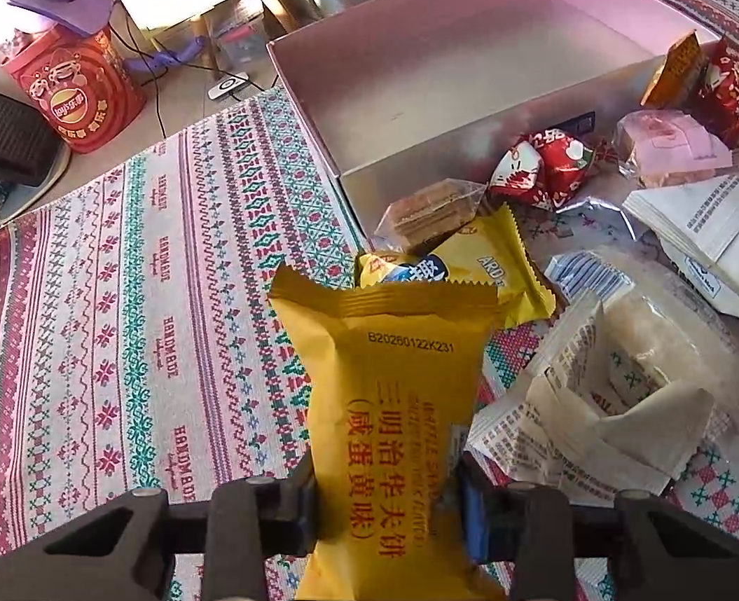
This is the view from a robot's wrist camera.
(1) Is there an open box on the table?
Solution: Yes, there is.
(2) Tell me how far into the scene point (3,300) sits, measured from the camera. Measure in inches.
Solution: 13.9 inches
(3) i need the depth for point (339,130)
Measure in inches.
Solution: 13.0 inches
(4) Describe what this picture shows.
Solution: A black gripper holds a yellow snack packet with Chinese writing above a patterned tablecloth, with other wrapped snacks and an open pinkish box nearby.
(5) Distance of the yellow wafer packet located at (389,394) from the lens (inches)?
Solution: 4.8 inches
